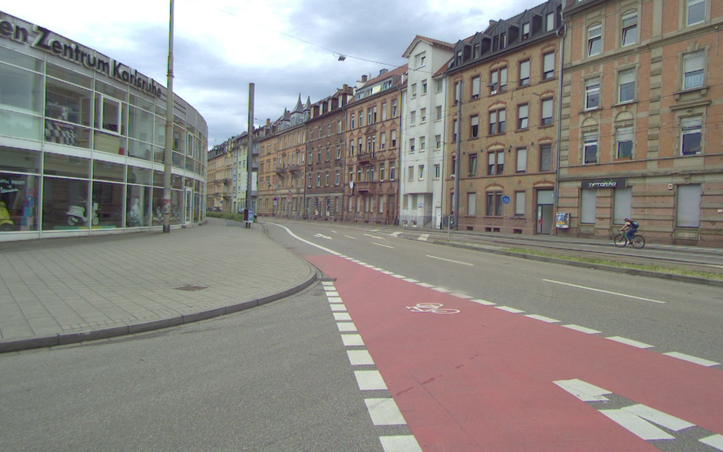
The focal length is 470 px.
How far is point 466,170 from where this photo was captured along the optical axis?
42260mm

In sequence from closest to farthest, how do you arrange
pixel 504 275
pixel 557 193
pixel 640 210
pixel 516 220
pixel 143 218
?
pixel 504 275 < pixel 143 218 < pixel 640 210 < pixel 557 193 < pixel 516 220

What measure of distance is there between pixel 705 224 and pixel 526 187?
40.0ft

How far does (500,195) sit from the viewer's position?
3567cm

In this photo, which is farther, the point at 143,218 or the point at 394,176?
the point at 394,176

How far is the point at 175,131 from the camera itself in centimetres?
3048

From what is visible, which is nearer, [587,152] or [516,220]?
[587,152]

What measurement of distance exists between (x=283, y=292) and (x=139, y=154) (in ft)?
54.3

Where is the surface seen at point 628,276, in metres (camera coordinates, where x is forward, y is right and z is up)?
(11.62, 6.41, -1.16)

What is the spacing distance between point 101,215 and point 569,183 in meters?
29.8

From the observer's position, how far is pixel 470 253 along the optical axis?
1672 cm

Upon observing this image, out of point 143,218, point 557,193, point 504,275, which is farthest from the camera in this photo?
point 557,193

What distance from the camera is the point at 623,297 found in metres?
8.95

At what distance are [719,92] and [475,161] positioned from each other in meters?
18.0

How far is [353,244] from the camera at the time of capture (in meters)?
19.8

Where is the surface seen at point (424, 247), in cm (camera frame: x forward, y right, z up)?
(1838, 243, -82)

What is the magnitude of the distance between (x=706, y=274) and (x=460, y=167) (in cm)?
3246

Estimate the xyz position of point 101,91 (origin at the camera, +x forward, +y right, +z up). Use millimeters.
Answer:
(18669, -10773, 5330)

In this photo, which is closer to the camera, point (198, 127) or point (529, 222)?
point (198, 127)

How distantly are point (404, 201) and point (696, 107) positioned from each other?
2783cm

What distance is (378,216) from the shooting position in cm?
5457

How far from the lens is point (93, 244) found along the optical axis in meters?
14.4

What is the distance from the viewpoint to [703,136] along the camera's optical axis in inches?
1039
